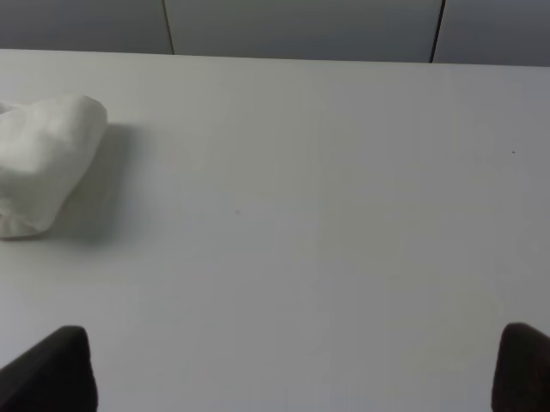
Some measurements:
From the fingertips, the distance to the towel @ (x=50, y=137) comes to 0.39 meters.
